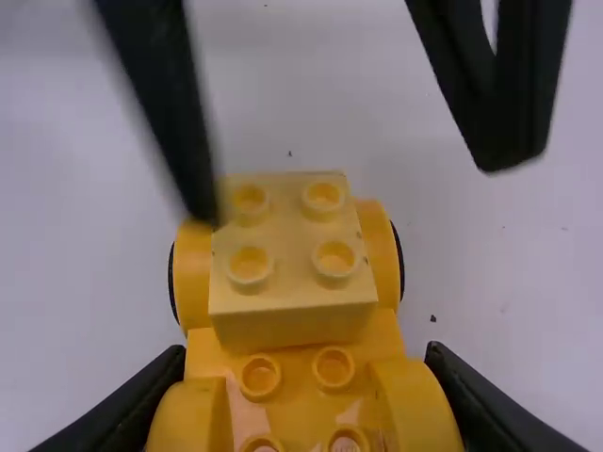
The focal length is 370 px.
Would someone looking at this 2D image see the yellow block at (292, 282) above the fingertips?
Yes.
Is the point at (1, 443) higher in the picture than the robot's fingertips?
No.
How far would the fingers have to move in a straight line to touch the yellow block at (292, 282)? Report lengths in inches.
Approx. 1.3 in.
